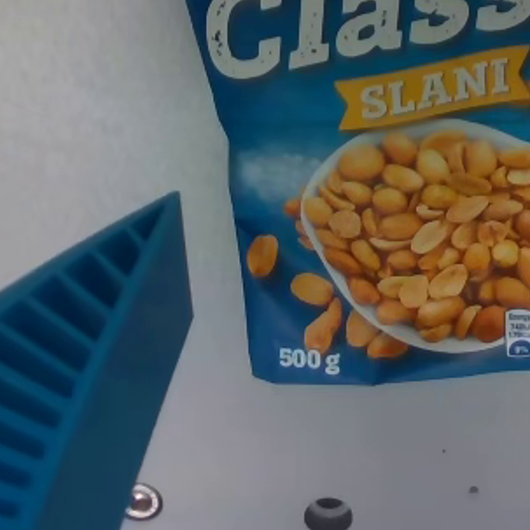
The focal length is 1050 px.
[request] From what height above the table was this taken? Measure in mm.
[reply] 312 mm
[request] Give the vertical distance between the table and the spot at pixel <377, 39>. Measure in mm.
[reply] 38 mm
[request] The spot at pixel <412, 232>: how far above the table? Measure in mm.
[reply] 31 mm
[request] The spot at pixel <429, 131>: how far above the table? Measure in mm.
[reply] 39 mm
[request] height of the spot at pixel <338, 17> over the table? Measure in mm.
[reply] 36 mm
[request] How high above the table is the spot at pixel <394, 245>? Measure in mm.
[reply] 29 mm
